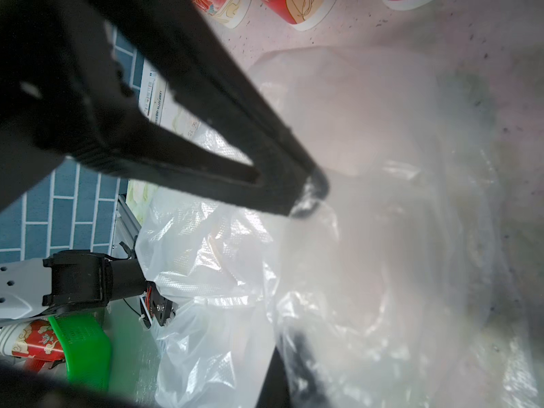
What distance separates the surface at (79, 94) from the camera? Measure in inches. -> 2.3 inches
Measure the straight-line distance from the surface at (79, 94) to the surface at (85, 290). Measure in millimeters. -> 395 millimeters
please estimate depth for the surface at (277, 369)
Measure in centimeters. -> 7.2 centimeters
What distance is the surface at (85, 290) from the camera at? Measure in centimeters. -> 34.9 centimeters
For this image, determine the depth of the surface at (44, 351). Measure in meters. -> 0.555 meters
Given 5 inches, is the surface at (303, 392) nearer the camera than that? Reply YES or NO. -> YES
